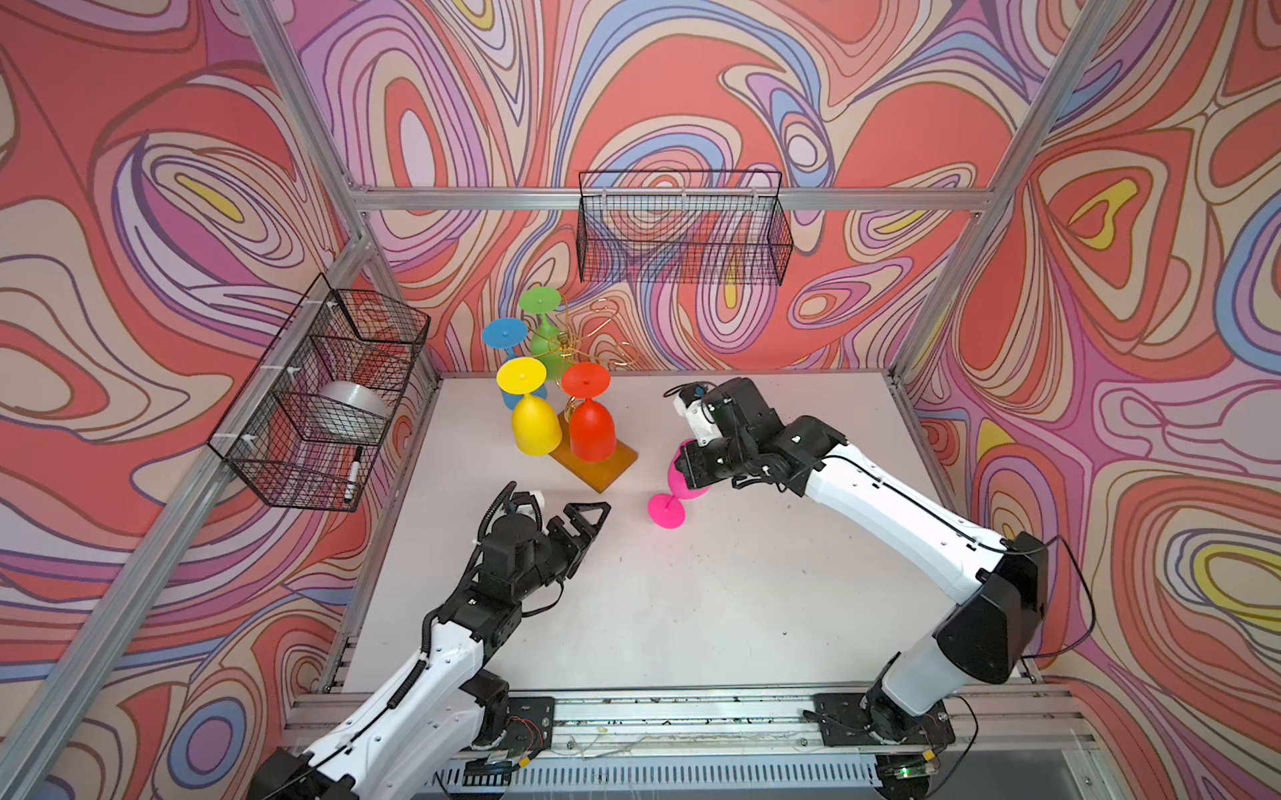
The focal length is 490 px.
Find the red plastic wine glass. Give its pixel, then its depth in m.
(594, 435), 0.840 m
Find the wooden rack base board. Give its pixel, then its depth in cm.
(601, 475), 102.6 cm
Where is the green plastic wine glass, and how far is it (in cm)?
(546, 343), 84.1 cm
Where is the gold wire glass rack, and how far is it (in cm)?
(578, 329), 118.3 cm
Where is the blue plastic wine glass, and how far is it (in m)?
(508, 334), 0.824 m
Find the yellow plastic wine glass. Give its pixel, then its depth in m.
(538, 431), 0.840 m
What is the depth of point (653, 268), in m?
1.08
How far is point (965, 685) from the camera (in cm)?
52.0
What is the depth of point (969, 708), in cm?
67.3
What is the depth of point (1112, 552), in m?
0.70
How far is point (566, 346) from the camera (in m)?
0.84
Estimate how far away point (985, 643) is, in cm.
44.2
